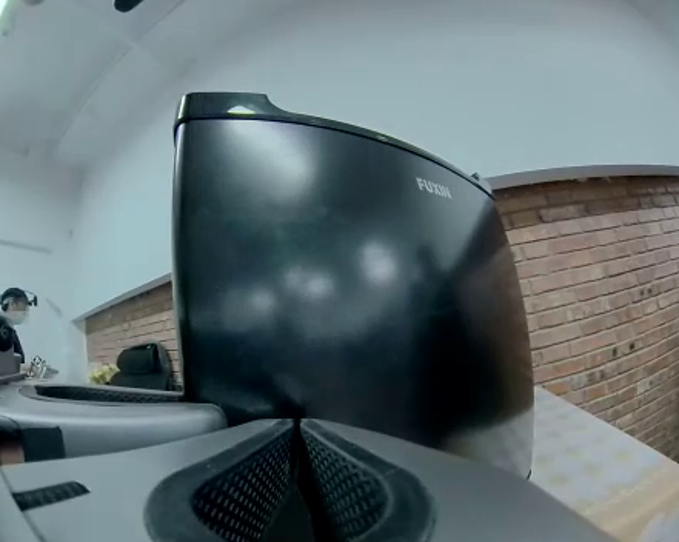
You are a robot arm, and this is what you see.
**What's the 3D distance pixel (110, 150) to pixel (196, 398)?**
around 277.7cm

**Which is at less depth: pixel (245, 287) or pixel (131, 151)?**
pixel (245, 287)

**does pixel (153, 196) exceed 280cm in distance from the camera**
no

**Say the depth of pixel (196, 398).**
around 8.9cm

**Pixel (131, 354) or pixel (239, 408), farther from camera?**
pixel (131, 354)

